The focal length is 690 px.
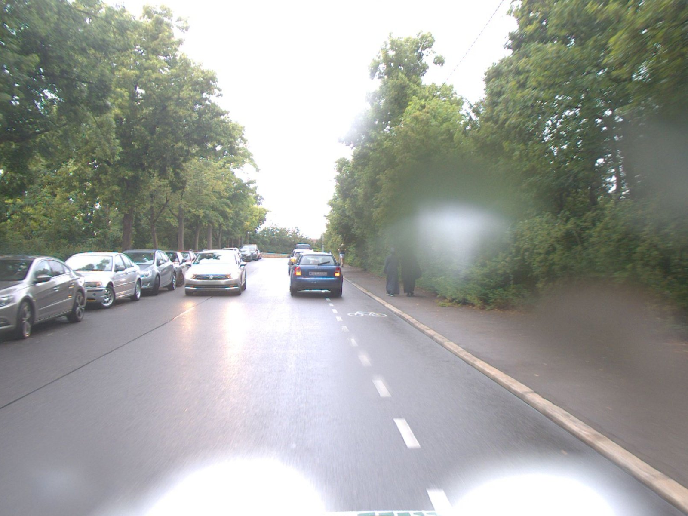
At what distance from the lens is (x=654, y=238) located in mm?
12327

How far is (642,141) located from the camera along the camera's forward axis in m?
14.0

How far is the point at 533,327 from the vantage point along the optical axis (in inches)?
541

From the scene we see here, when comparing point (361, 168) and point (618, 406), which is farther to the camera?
point (361, 168)

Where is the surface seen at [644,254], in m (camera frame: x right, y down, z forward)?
(5.80, -0.06, 13.14)

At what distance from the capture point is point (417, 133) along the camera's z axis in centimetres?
2548

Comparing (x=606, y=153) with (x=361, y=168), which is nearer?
(x=606, y=153)

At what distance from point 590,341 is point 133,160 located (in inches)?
899

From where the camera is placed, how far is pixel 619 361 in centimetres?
949

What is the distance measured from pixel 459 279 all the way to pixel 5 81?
1235cm

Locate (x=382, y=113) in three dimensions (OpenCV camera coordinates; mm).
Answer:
(1778, -6441, 32423)

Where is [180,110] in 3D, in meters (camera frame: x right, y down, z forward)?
(-6.57, -5.66, 28.27)

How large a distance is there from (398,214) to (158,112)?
1128 centimetres

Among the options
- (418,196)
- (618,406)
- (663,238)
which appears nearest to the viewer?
(618,406)

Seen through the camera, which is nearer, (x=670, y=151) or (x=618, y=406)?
(x=618, y=406)

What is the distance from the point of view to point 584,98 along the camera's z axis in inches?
511

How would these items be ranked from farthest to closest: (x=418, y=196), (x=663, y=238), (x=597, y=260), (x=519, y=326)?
(x=418, y=196)
(x=597, y=260)
(x=519, y=326)
(x=663, y=238)

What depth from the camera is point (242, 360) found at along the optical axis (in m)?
9.73

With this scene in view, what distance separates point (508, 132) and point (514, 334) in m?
6.63

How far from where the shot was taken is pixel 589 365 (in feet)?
30.3

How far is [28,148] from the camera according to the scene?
18.7m

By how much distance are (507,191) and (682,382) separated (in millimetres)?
11251

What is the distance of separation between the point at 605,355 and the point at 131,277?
14200 mm
